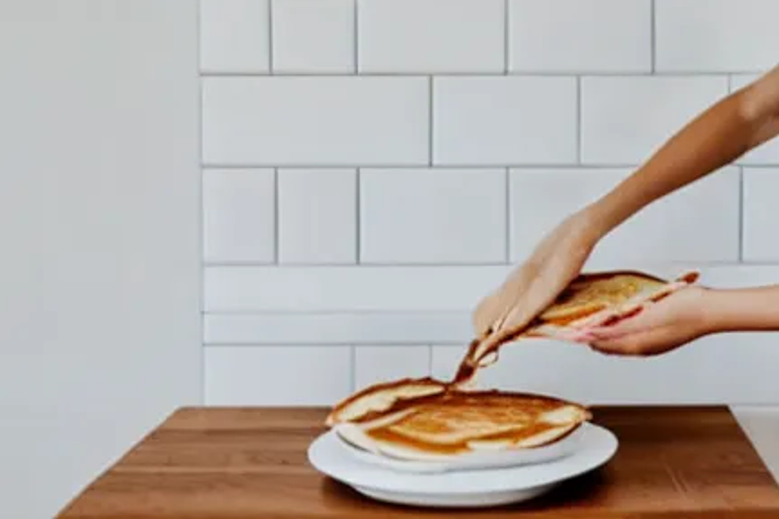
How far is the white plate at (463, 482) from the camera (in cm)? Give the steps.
Opposite edges: (308, 462), (615, 454)
Physical size ≈ 22.0 cm
Size in pixels = √((615 − 308)² + (462 − 454)²) = 307 px
Focal length ≈ 1310 px
Distance = focal length × physical size ÷ size in pixels = 1310 × 22.0 ÷ 307 = 93.9 cm
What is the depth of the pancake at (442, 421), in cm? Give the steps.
Opposite edges: (331, 409), (567, 437)
Physical size ≈ 18.5 cm
Size in pixels = √((567 − 331)² + (437 − 409)²) = 238 px
Distance = focal length × physical size ÷ size in pixels = 1310 × 18.5 ÷ 238 = 101.8 cm
